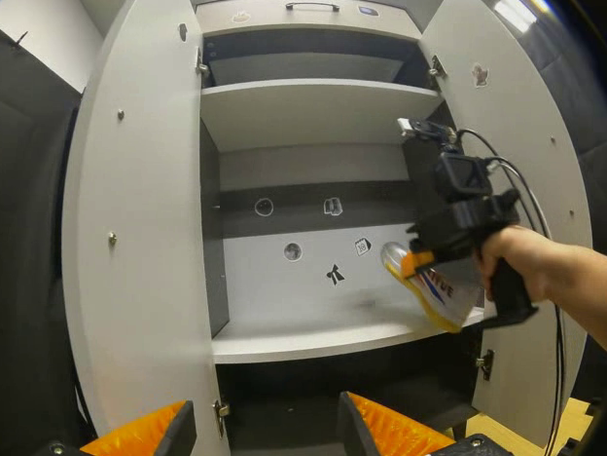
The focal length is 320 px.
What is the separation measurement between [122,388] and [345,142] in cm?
68.9

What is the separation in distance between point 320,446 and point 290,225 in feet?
1.590

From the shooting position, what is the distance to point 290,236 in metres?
0.655

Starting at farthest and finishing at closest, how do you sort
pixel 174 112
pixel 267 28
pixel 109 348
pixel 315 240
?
pixel 315 240
pixel 267 28
pixel 174 112
pixel 109 348

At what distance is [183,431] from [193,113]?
430mm

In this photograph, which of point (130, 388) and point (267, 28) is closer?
point (130, 388)

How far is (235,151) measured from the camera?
662 millimetres

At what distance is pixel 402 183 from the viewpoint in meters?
0.709

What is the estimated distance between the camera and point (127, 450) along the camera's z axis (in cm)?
7.1

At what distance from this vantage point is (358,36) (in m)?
0.506

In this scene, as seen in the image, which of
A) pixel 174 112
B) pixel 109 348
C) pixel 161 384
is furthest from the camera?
pixel 174 112

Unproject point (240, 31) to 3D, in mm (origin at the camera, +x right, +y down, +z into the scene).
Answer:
(-100, -424, 464)

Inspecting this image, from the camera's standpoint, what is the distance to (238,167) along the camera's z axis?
65.8 cm

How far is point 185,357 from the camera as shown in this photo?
26.8 cm

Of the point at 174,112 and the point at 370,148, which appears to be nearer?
the point at 174,112

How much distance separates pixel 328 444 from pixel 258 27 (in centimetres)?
80.8

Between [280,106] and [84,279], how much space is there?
1.579 feet

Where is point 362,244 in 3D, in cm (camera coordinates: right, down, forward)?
(13.1, 3.9, 67.5)

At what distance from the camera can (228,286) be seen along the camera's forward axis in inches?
24.47

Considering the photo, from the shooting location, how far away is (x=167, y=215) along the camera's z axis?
28.0cm

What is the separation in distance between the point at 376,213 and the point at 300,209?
176 mm

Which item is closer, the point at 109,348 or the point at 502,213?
the point at 109,348

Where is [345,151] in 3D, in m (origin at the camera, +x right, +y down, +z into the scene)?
(0.101, -0.202, 0.700)
